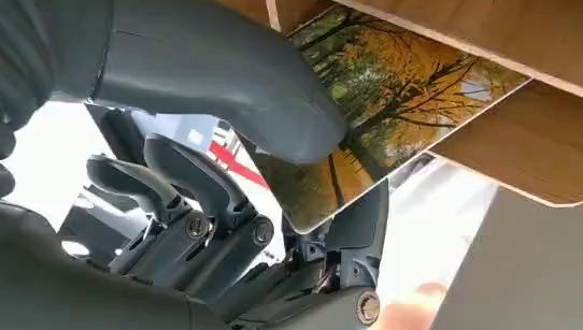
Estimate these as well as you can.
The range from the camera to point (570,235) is 235 millimeters.
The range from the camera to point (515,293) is 223 millimeters.
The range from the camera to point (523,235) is 238 millimeters.
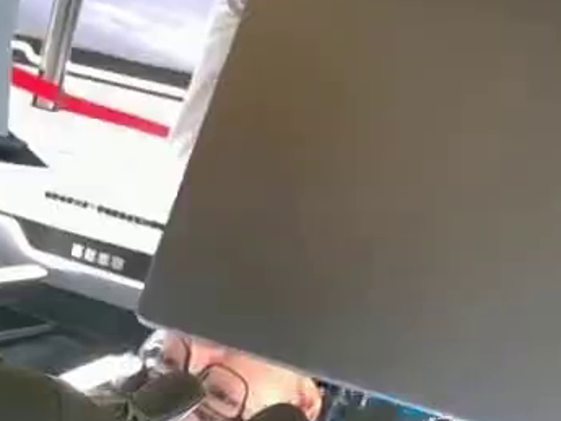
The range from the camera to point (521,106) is 262 millimeters.
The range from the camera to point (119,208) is 7767 millimeters.
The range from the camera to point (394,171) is 258 millimeters.
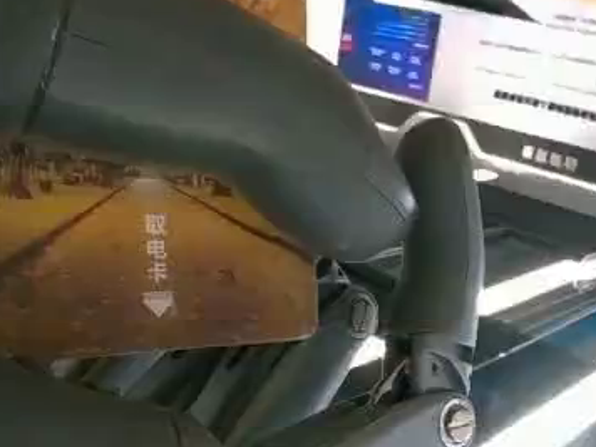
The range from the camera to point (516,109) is 7604 millimeters.
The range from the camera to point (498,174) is 7895 millimeters.
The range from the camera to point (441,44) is 8038 millimeters.
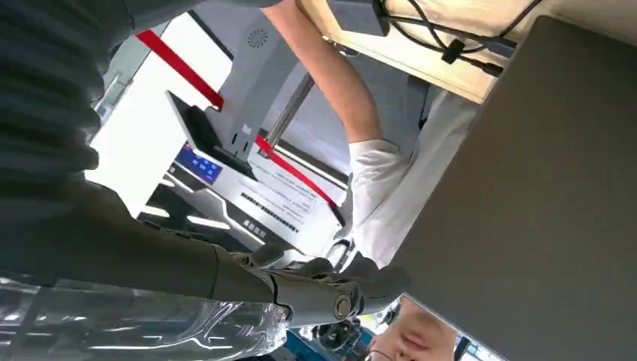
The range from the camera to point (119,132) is 3028 millimeters.
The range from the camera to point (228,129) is 1335 millimeters.
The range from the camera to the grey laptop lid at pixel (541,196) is 192 millimeters.
